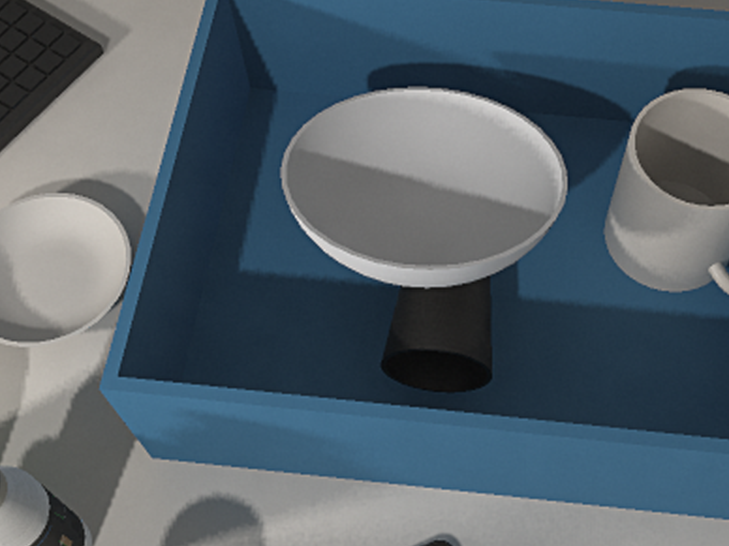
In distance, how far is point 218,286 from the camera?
2.385 feet

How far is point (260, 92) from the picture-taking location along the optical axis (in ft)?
2.631

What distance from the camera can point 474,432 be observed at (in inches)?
21.78

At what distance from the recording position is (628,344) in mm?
689

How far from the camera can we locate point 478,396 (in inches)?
26.71

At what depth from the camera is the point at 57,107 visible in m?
0.809

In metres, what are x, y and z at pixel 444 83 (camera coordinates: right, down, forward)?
(0.058, -0.138, 0.765)

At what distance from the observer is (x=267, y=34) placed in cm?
74.6

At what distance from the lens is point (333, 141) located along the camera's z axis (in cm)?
67.3

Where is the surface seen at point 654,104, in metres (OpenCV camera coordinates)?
(0.182, -0.106, 0.648)

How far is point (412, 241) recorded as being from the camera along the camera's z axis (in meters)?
0.648
